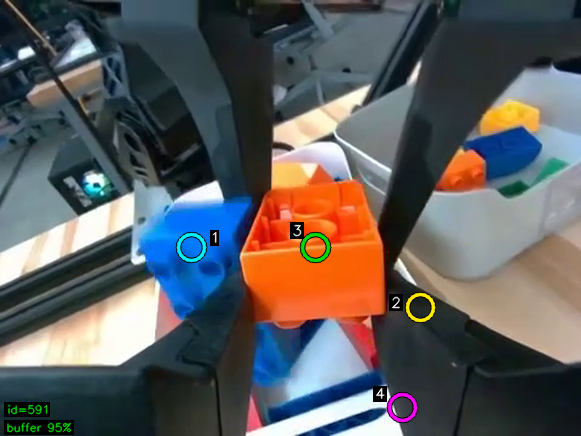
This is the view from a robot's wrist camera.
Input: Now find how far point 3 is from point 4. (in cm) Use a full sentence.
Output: distance from point 4 to point 3 is roughly 3.8 centimeters
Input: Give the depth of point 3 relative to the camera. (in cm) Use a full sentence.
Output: Point 3 is at a depth of 8.9 centimeters.
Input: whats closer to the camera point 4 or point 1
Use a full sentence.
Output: In this photo, of point 4 and point 1, the one closer to the camera is point 4.
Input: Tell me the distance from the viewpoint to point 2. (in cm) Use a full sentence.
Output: Judging by eye, point 2 is 8.0 centimeters from the camera.
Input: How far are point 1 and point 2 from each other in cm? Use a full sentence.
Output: Going straight from point 1 to point 2 covers 6.2 centimeters.
